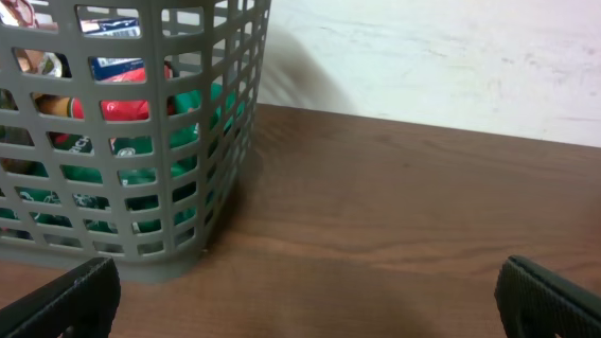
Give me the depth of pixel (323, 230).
35.8 centimeters.
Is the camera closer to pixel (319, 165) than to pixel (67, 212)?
No.
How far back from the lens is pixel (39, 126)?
18.9 centimeters.
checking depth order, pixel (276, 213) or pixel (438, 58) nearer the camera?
Pixel (276, 213).
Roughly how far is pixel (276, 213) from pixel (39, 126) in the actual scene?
22.9 centimeters.
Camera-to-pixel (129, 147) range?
22.1 centimeters.
